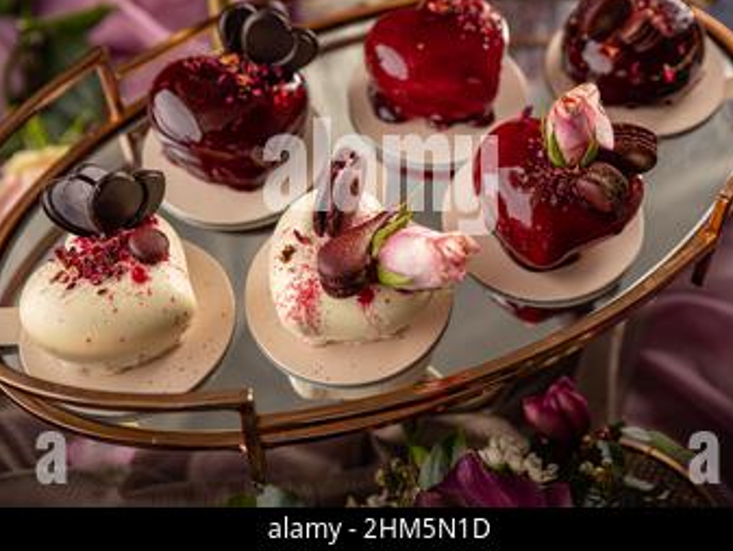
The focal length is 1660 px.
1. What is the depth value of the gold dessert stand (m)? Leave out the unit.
0.594
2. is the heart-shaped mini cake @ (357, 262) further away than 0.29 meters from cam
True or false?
True.
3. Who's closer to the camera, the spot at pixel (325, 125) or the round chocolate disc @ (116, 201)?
round chocolate disc @ (116, 201)
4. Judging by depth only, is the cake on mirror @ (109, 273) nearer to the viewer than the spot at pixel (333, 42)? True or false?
True.
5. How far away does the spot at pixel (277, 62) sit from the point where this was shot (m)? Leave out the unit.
0.649
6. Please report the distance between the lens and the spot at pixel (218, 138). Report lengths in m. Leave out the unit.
0.643
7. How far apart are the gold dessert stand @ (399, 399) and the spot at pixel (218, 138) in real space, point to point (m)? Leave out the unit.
0.128
